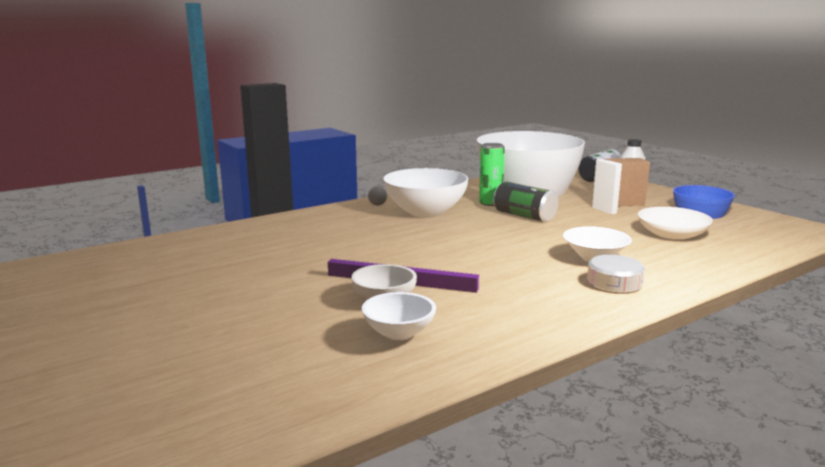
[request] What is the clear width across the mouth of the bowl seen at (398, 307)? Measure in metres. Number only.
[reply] 0.089
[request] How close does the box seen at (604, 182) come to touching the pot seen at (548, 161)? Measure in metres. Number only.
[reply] 0.075
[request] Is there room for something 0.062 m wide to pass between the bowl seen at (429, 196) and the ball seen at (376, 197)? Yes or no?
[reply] No.
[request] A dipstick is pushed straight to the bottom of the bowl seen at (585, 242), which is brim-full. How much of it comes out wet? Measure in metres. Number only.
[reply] 0.038
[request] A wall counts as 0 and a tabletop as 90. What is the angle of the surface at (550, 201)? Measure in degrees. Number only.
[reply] 1
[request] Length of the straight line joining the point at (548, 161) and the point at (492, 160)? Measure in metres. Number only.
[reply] 0.129
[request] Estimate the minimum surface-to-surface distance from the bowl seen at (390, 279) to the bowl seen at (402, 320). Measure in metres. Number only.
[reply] 0.024
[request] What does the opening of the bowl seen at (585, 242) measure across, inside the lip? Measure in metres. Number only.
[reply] 0.109
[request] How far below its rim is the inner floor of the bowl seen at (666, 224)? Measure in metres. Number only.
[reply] 0.032
